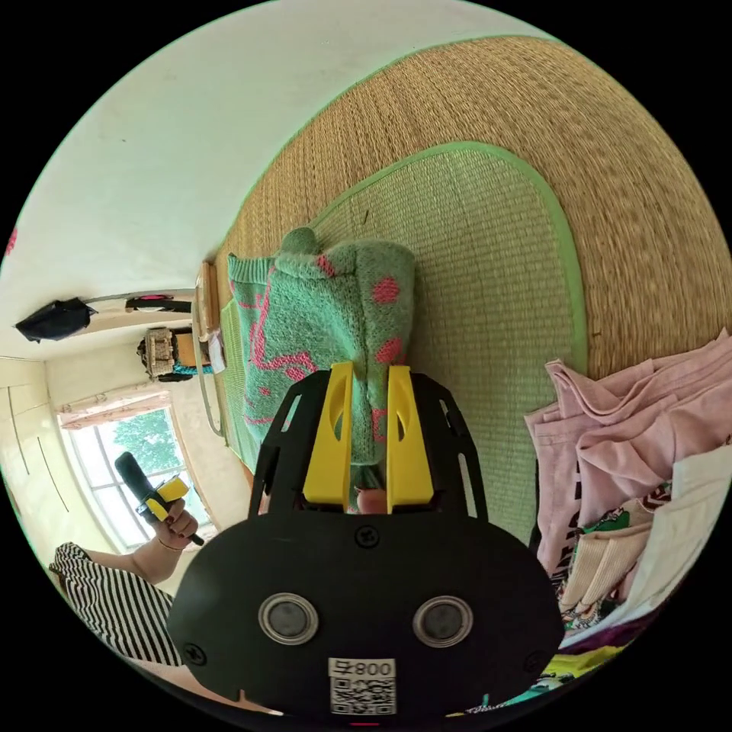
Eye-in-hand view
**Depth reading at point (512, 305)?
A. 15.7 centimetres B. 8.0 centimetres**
A

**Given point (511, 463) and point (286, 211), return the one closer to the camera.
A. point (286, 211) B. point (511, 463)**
B

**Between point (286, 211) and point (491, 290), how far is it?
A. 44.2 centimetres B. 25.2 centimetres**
A

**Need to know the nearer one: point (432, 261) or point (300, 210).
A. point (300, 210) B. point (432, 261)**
B

